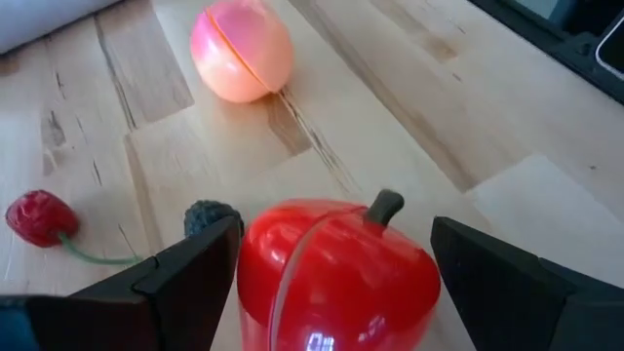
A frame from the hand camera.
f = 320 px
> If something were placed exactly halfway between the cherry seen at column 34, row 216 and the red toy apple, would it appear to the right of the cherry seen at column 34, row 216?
yes
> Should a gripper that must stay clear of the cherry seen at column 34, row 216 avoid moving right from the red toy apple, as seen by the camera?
no
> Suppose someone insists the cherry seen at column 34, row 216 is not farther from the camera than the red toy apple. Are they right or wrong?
wrong
